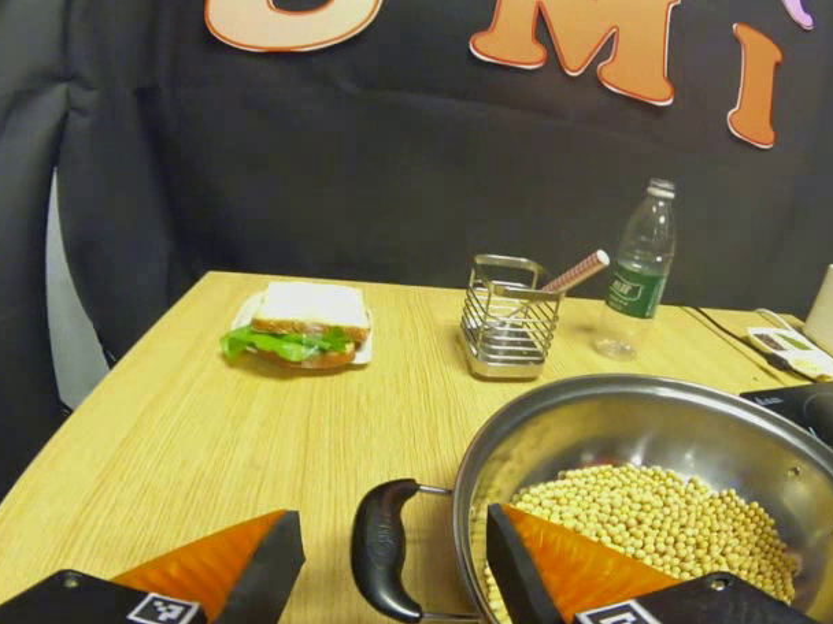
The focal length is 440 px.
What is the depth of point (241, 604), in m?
0.079
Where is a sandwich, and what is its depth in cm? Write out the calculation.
Location: (306, 331)
Edges: (250, 319), (370, 331)
Size in pixels = sqrt((370 - 250)**2 + (331 - 319)**2) = 121 px
Physical size ~ 10.5 cm
Depth = focal length * physical size / size in pixels = 440 * 10.5 / 121 = 38.2 cm
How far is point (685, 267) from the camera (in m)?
0.704
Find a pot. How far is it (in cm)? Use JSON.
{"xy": [640, 420], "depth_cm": 26.5}
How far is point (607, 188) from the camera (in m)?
0.642
